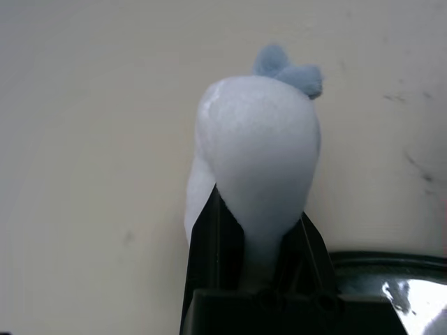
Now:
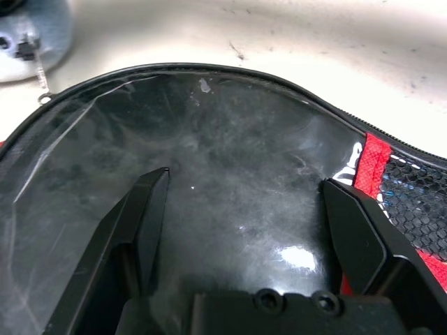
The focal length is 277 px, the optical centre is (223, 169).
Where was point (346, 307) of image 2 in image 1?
on the gripper
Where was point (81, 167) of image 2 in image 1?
out of view
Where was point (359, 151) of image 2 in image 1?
out of view
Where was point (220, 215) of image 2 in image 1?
out of view
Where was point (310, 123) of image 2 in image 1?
out of view
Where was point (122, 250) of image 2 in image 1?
on the gripper
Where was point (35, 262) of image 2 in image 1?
out of view
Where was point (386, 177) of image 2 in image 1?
out of view
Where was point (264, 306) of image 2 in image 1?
on the gripper
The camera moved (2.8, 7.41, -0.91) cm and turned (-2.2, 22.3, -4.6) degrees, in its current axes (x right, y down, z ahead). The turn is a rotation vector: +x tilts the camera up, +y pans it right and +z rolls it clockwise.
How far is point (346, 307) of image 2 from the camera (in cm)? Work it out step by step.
In image 1: it moves with the camera, so can't triangulate
Depth: about 6.0 cm
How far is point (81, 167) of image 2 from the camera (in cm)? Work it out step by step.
In image 1: out of view, so can't triangulate
Depth: about 13.2 cm
